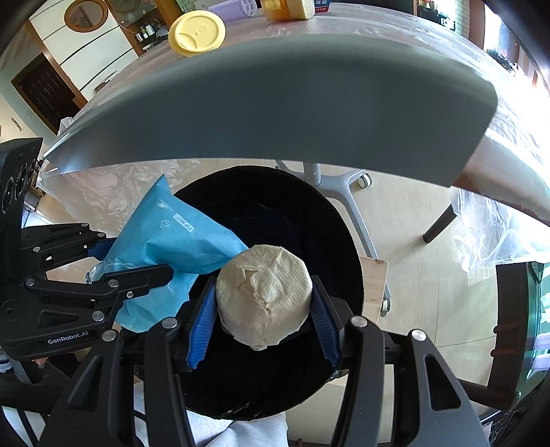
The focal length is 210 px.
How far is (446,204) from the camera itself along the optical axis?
76.7cm

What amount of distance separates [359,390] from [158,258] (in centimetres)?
13.1

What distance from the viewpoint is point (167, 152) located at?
0.07 metres

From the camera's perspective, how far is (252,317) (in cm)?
9.3

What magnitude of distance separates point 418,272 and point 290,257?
0.86 meters

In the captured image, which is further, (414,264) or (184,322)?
(414,264)

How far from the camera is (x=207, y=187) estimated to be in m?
0.23

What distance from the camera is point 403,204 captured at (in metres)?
0.82

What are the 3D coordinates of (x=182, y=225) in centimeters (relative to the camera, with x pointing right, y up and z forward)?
(-5.3, 0.5, 12.7)

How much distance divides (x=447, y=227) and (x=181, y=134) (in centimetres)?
110.1

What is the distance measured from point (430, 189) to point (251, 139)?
1.15m

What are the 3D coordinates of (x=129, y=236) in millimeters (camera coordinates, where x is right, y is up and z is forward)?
(-85, -3, 114)

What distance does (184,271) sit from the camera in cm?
14.3

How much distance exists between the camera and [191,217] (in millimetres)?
133

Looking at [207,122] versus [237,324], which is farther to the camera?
[237,324]

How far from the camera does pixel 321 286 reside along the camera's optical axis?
0.330ft

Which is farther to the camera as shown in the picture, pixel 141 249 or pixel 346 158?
pixel 141 249
